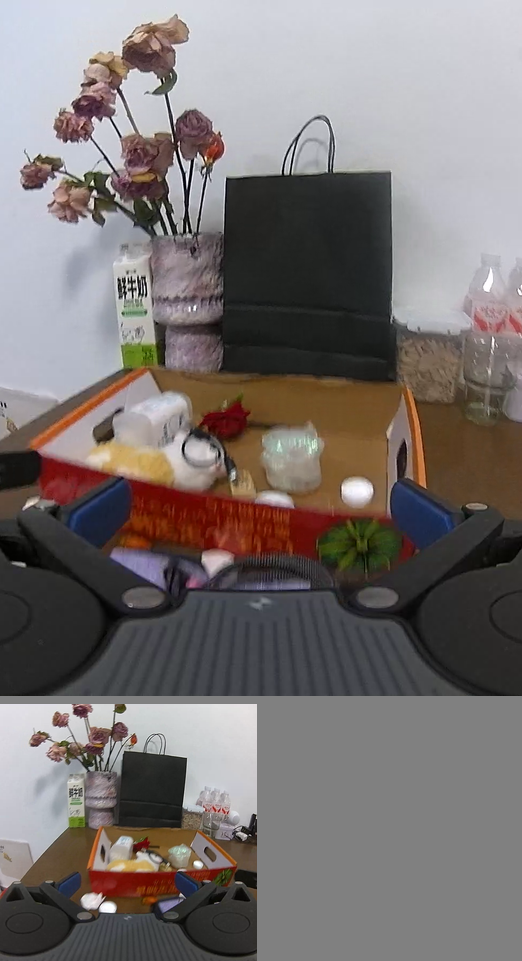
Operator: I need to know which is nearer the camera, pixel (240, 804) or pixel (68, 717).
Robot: Pixel (68, 717).
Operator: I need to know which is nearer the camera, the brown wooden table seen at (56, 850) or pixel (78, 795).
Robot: The brown wooden table seen at (56, 850).
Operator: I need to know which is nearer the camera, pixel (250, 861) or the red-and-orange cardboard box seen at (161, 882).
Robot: The red-and-orange cardboard box seen at (161, 882).
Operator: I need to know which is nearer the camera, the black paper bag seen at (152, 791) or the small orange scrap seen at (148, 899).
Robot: The small orange scrap.
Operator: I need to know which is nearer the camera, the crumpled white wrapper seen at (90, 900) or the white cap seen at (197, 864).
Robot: The crumpled white wrapper.
